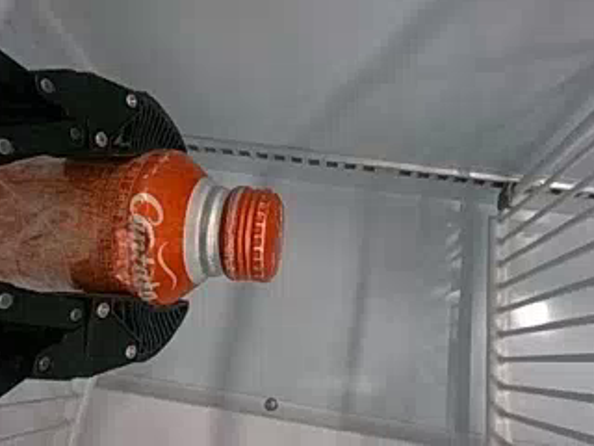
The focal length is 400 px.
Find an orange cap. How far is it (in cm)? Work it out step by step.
Position in the image: (255, 233)
Edge pixels: (247, 279), (254, 188)
Size in the image = √((254 - 247)² + (279 - 188)²) = 91 px
True size ≈ 3.7 cm
Depth = focal length · true size / size in the image = 400 · 3.7 / 91 = 16.3 cm
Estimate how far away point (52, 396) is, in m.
0.27
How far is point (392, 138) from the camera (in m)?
0.28
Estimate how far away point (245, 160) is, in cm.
33.1
